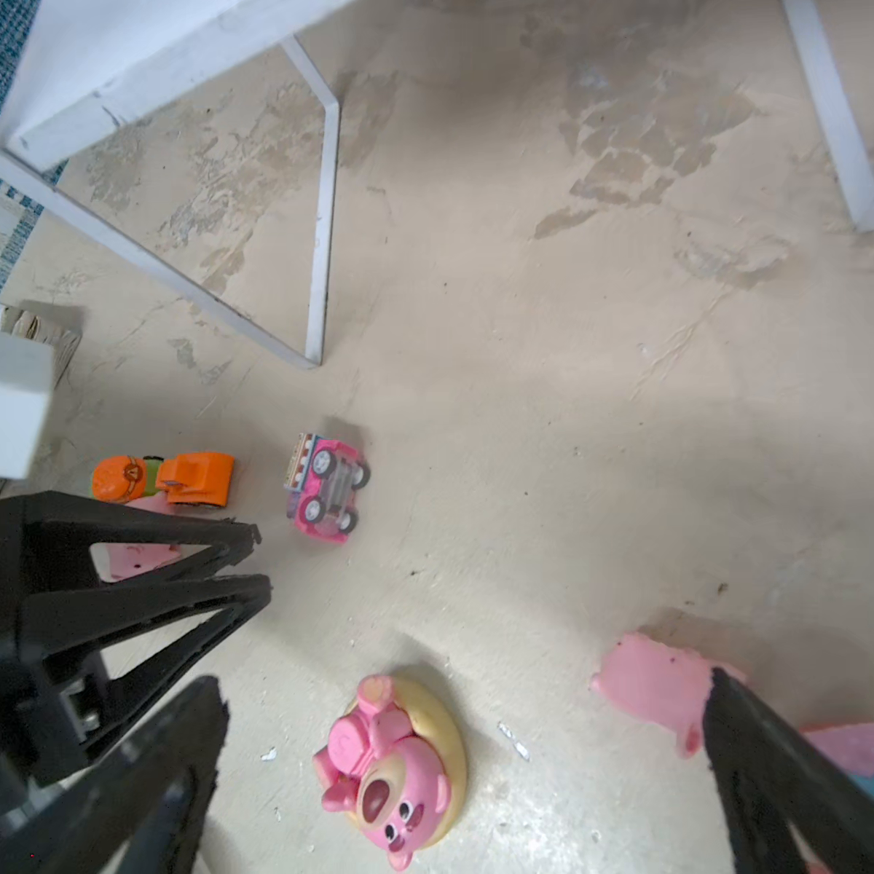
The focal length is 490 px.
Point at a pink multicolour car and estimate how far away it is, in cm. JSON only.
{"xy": [329, 471], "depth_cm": 25.2}
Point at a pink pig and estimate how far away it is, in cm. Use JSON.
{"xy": [655, 681], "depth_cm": 16.5}
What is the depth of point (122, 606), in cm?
16.5
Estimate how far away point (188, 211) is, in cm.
41.0
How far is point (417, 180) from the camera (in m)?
0.314
